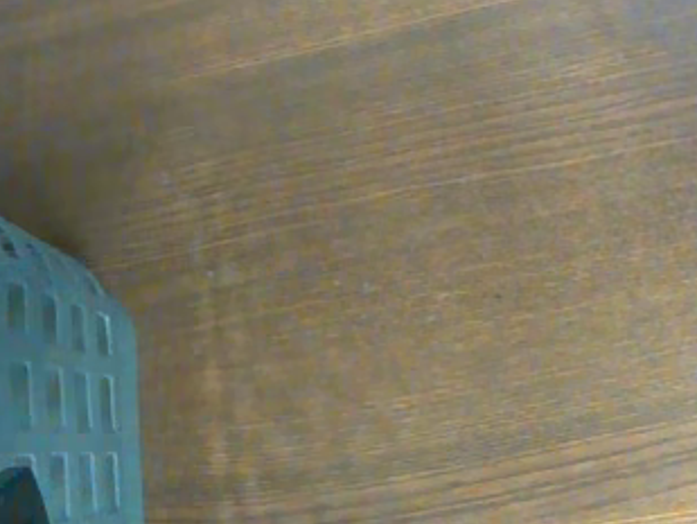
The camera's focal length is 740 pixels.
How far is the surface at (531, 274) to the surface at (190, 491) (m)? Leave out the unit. 0.212
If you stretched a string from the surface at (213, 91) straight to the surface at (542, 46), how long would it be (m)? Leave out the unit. 0.198
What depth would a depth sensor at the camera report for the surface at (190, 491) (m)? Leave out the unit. 0.397
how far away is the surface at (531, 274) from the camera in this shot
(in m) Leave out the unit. 0.371
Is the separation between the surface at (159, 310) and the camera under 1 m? Yes
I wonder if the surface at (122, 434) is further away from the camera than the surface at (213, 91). No
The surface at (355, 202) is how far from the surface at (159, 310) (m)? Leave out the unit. 0.128
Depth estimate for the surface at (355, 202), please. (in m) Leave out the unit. 0.408
